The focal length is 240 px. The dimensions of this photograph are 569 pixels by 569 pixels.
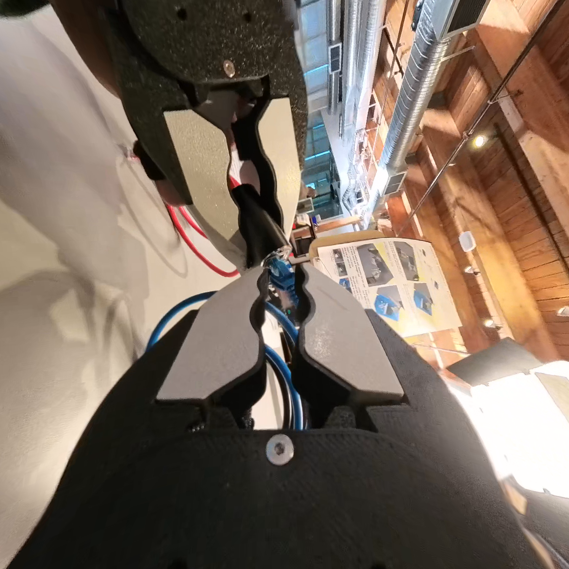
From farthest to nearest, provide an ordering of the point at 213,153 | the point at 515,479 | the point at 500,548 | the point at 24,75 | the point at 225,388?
1. the point at 515,479
2. the point at 24,75
3. the point at 213,153
4. the point at 225,388
5. the point at 500,548

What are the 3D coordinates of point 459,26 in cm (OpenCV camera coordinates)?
(152.8, -225.6, 208.5)

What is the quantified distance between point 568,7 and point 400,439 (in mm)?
3705

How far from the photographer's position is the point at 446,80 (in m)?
3.414

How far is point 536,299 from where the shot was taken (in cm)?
286.0

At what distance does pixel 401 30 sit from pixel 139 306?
17.604ft

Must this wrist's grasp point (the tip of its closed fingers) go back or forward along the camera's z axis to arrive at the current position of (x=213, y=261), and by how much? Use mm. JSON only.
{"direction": "forward", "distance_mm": 233}

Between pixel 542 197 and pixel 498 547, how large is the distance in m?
3.746

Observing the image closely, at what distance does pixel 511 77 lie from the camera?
1.977m

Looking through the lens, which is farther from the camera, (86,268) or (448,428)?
(86,268)

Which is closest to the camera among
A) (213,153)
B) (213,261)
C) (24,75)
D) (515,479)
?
(213,153)

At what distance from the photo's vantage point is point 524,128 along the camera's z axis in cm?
211.3

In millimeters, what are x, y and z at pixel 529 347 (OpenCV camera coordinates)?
(2884, 745, 2811)

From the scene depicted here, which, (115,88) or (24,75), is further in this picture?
(24,75)

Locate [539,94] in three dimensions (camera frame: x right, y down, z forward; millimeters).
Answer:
(2258, -1682, 2112)

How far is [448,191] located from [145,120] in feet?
14.046

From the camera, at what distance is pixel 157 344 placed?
79 millimetres

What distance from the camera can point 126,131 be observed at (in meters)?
0.245

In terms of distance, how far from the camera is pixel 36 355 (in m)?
0.128

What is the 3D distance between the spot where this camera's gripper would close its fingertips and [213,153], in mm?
72

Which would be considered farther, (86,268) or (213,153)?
(86,268)

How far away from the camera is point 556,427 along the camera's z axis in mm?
435

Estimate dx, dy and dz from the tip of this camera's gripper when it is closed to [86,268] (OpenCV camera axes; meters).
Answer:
(-0.137, -0.002, 0.022)

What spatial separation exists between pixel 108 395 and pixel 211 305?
43 mm

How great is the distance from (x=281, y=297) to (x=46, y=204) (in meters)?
0.378

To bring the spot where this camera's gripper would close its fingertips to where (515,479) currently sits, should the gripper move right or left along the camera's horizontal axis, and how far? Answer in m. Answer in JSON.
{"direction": "right", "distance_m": 0.519}

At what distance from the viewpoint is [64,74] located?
18.8 centimetres
